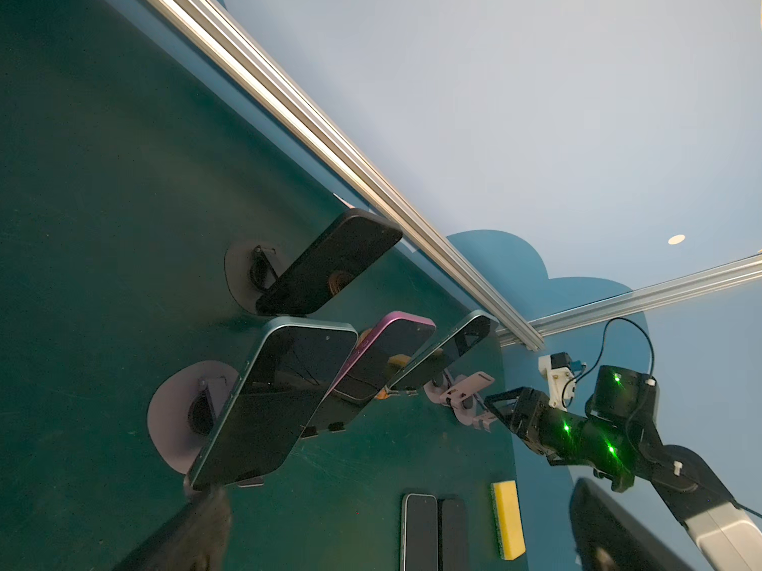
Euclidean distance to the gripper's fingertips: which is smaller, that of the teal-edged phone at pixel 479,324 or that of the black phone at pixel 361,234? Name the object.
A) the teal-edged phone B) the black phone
B
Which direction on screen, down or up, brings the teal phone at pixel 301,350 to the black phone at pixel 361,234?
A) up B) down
A
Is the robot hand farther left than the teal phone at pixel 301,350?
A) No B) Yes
A
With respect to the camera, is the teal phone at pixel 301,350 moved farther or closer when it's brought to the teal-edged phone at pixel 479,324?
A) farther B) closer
A
